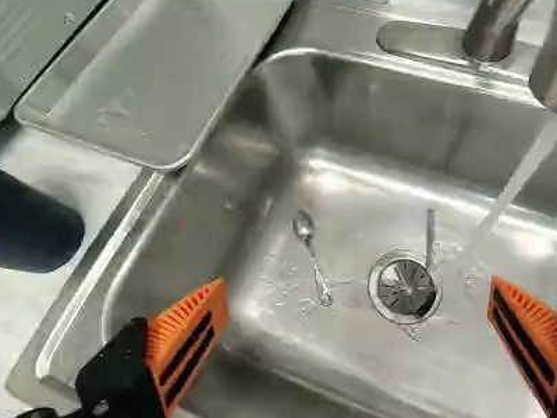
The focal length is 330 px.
Q1. Checking: how far is point (315, 138) from my camera right now? I need it in cm. Just the number.
A1. 51.6

Q2. Checking: how far is point (322, 410) from my camera right now? I need it in cm. Just the number.
A2. 40.1

Q3. Checking: how far is point (407, 148) from my camera right now? I need it in cm. Just the number.
A3. 44.6

Q4. Checking: how far is point (16, 347) from my camera right now? I need it in cm. Just the number.
A4. 34.5

Q5. Checking: how far is point (385, 376) from my camera right now? I need it in cm. Just the number.
A5. 42.8

